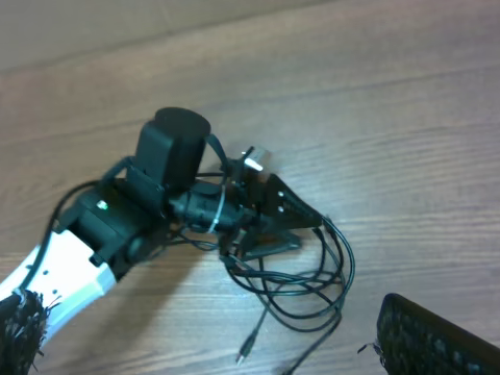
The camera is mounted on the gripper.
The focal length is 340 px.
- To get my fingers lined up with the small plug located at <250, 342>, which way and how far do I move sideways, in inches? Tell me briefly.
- Just about 1.8 inches to the right.
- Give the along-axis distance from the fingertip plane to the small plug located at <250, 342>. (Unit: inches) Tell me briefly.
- 10.3 inches ahead.
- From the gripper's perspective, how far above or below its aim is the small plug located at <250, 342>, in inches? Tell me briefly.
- Estimate: 12.5 inches down.
